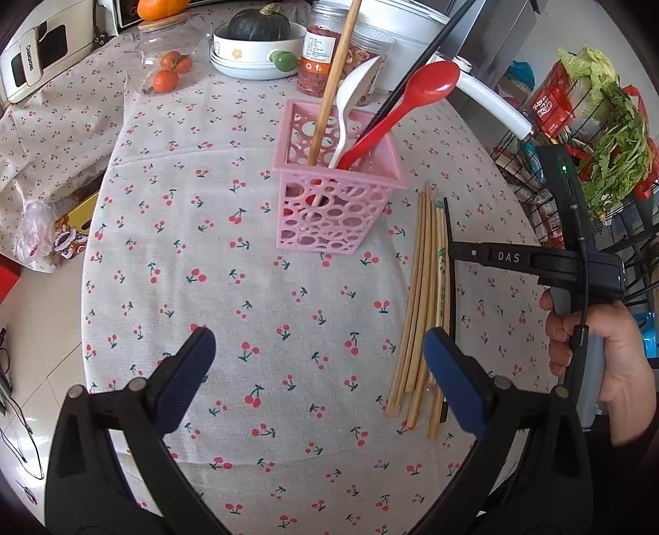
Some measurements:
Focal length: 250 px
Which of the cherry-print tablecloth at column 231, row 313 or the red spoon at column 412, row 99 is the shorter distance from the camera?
The red spoon
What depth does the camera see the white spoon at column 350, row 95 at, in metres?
0.134 metres
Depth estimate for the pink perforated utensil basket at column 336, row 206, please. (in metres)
0.159 metres
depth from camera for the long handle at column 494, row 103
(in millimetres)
272 millimetres
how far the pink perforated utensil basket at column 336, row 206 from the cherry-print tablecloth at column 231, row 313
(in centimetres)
11.2 centimetres
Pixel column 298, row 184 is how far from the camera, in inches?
5.5 inches
